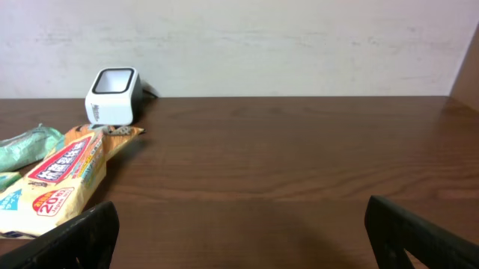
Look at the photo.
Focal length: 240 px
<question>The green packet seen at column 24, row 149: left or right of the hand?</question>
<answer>left</answer>
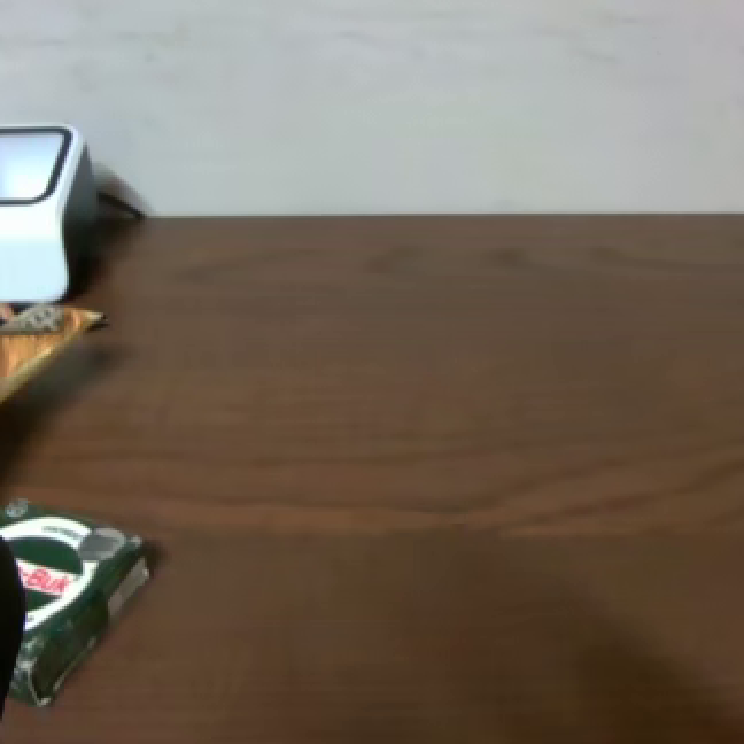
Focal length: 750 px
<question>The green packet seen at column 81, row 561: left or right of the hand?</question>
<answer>left</answer>
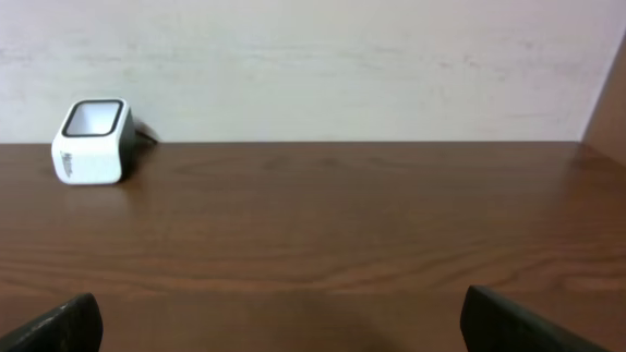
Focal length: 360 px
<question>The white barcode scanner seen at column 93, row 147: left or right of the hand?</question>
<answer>left</answer>
